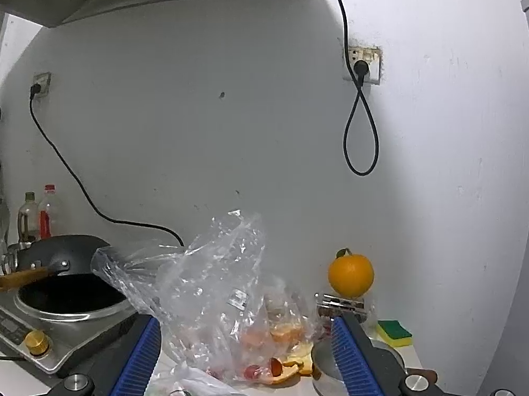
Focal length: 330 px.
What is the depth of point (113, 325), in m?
0.520
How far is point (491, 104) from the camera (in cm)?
57.9
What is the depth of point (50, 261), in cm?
60.0
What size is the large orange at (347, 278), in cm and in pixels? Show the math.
Real size ≈ 9.2 cm
Edges: (338, 293), (363, 255)
Apparent size = √((363 − 338)² + (293 − 255)²) = 45 px
